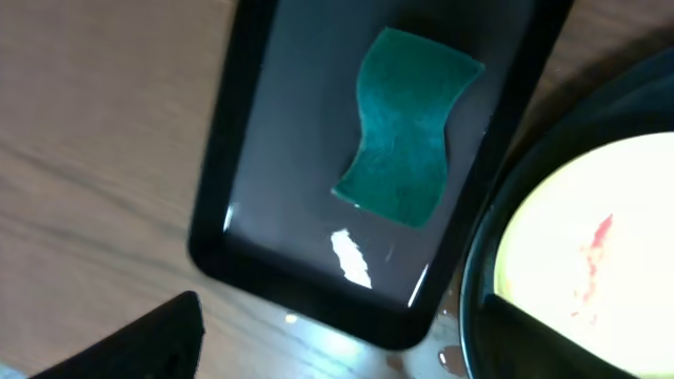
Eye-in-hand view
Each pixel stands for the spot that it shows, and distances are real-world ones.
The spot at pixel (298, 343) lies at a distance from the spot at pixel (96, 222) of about 8.8 inches.
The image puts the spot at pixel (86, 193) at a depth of 12.5 inches.
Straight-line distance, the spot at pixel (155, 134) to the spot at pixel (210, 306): 6.4 inches.
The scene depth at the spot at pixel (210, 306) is 12.4 inches.
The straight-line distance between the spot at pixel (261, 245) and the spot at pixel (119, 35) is 8.3 inches.
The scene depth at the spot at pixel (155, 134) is 11.4 inches.
